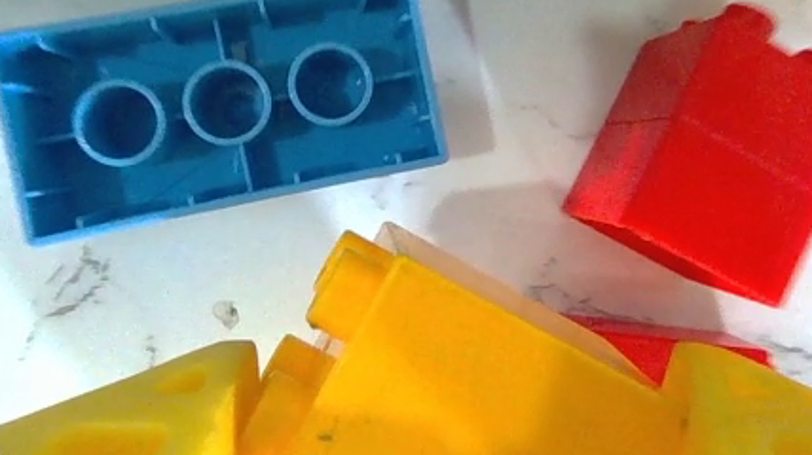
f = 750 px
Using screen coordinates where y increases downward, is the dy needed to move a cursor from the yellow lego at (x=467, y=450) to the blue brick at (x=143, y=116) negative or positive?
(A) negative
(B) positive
A

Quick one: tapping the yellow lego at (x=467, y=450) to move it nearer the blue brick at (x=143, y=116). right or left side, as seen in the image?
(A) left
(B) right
B

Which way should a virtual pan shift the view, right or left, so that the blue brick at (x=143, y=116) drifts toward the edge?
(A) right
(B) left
A

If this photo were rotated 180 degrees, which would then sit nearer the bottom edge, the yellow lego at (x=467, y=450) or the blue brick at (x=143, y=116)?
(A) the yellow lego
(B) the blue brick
B

